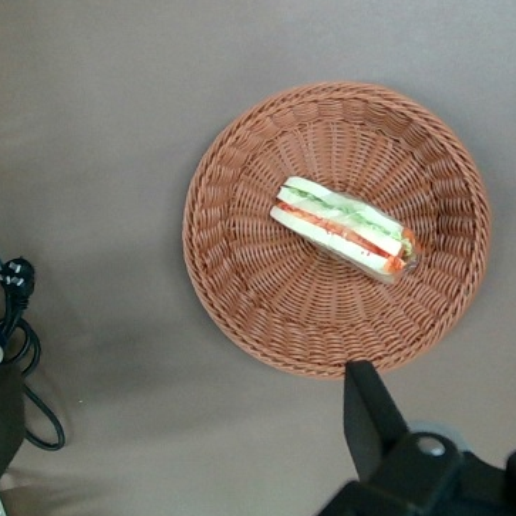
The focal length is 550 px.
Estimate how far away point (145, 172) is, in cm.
58.8
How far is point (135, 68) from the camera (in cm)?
57.1
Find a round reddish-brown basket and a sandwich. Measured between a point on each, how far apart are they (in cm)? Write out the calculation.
Round reddish-brown basket: pixel (299, 309), depth: about 58.7 cm
Sandwich: pixel (340, 223), depth: about 49.1 cm
Difference in the image plane: about 10.1 cm
Depth difference = 58.7 - 49.1 = 9.6 cm
Distance = sqrt(difference in the image plane^2 + depth difference^2) = sqrt(10.1^2 + 9.6^2) = 13.9 cm
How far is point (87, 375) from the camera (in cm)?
63.0
